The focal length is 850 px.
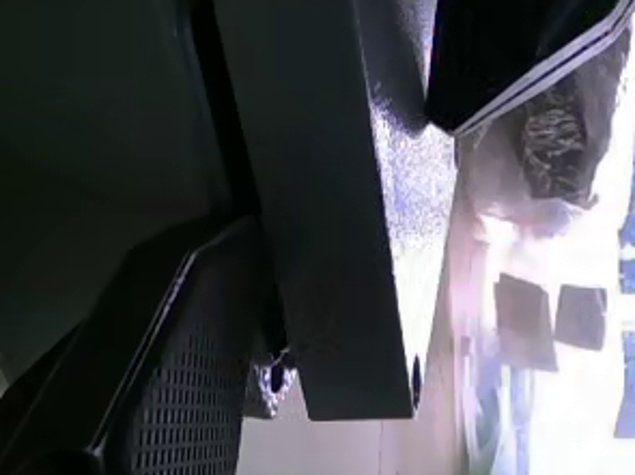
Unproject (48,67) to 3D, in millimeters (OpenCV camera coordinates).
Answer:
(-28, -18, 90)

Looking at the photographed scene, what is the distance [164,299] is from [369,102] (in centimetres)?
3.1

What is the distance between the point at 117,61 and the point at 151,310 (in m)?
0.030

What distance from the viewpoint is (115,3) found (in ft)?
0.279

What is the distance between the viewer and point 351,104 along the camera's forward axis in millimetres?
89

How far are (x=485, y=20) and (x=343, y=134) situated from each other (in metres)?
0.036

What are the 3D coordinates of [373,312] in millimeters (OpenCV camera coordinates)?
(7, 9, 102)

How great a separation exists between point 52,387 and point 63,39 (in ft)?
0.126

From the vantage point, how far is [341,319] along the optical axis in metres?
0.104

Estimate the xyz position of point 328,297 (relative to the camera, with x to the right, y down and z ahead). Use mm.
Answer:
(2, 7, 103)

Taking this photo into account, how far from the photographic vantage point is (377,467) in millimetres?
316

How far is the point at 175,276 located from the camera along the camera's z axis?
0.254 ft

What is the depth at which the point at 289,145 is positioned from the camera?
9.3 centimetres

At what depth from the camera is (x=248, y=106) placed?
91 mm

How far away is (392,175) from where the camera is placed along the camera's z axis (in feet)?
0.328

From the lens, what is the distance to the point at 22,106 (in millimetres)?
93

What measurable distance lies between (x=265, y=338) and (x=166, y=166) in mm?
24

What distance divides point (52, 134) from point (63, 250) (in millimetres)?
16
